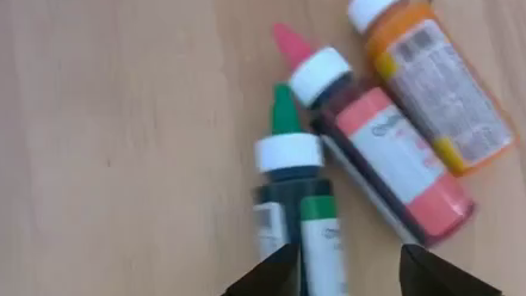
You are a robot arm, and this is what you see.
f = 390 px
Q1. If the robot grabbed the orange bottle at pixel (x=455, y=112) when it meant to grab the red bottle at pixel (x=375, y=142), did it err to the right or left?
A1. right

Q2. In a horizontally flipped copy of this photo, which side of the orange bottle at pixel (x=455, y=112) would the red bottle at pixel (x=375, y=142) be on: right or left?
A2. right

